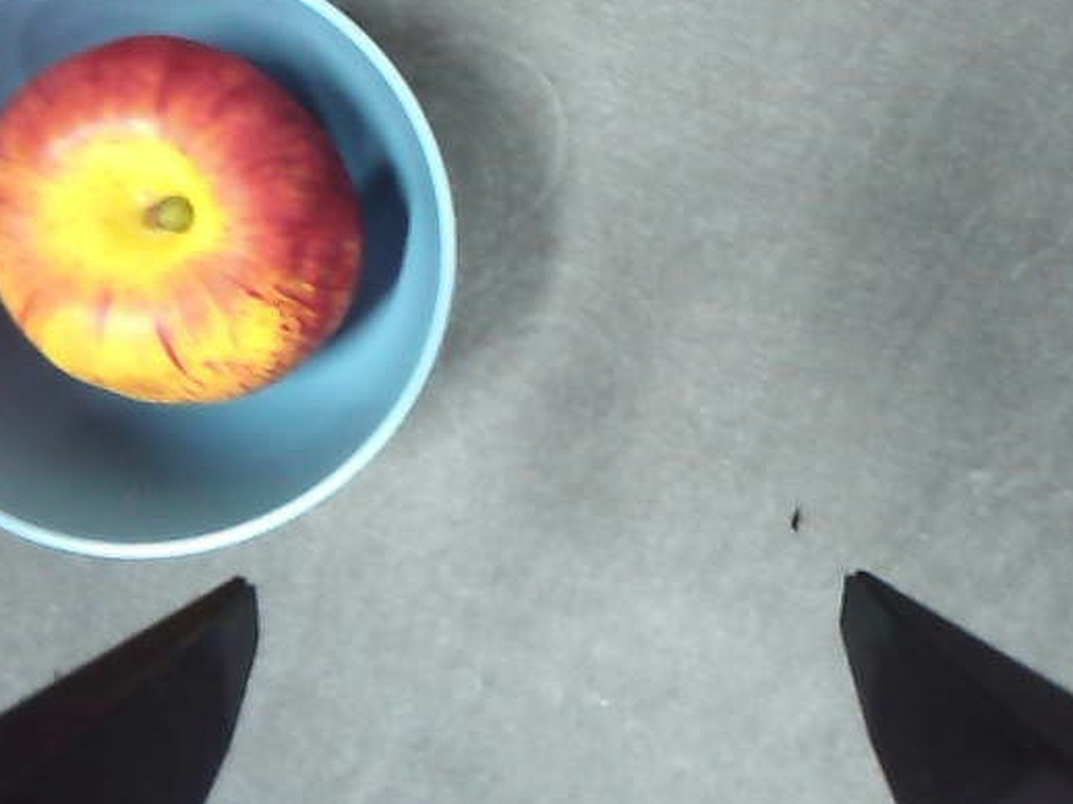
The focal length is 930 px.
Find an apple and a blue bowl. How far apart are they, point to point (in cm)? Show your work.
Apple: pixel (172, 233), depth ≈ 17.7 cm
Blue bowl: pixel (75, 467), depth ≈ 20.2 cm
Offset across the image ≈ 5.6 cm
Depth offset = 20.2 - 17.7 = 2.5 cm
Total distance = √(offset across the image² + depth offset²) = √(5.6² + 2.5²) = 6.1 cm
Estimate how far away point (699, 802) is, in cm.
23.9
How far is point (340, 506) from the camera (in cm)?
23.8
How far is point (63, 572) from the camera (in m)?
0.23
